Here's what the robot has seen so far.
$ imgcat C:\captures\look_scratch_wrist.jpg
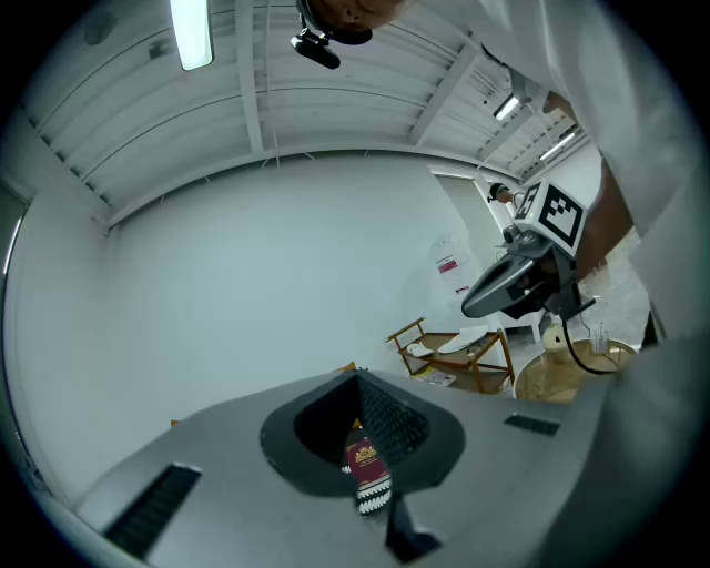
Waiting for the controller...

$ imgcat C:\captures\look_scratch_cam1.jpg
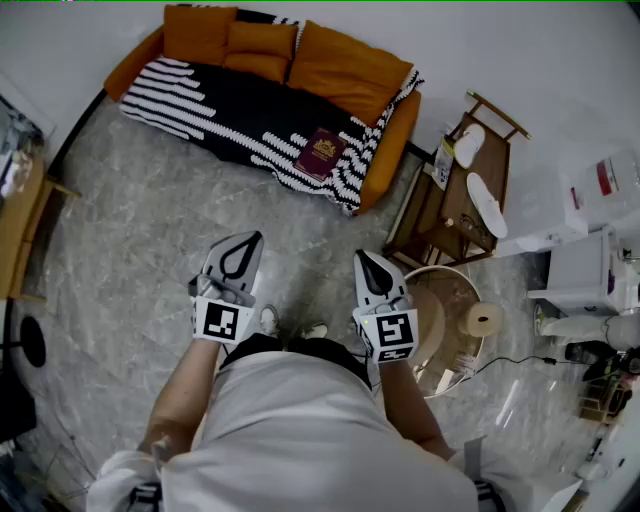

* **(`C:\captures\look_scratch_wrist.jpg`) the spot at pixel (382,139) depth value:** 5.6 ft
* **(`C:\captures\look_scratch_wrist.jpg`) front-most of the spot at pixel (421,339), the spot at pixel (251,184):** the spot at pixel (421,339)
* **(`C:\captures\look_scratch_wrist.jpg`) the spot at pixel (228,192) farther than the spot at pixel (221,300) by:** 0.7 ft
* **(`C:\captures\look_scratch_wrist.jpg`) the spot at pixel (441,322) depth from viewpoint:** 4.7 ft
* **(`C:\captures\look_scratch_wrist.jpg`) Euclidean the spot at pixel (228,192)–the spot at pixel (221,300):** 3.6 ft
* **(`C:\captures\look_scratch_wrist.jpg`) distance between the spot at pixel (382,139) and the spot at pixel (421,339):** 7.6 ft
